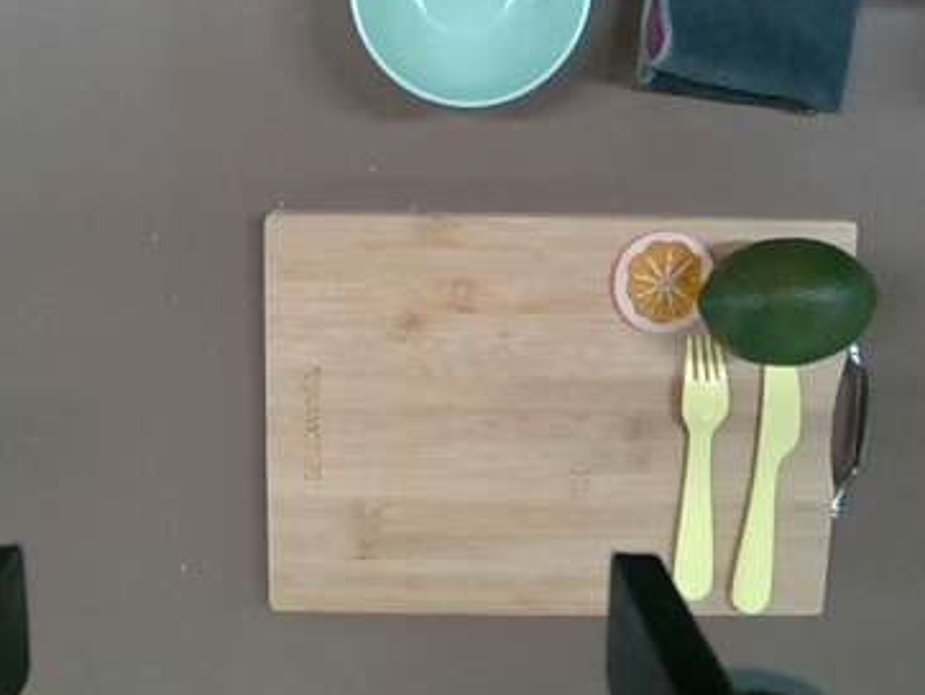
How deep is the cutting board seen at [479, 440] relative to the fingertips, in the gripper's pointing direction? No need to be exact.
Approximately 39 centimeters
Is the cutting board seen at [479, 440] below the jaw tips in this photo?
No
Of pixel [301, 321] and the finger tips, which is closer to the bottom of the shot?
The finger tips
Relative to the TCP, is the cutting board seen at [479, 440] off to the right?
Yes
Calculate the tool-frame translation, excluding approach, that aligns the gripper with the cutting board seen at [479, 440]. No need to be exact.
6 centimeters right; 12 centimeters down
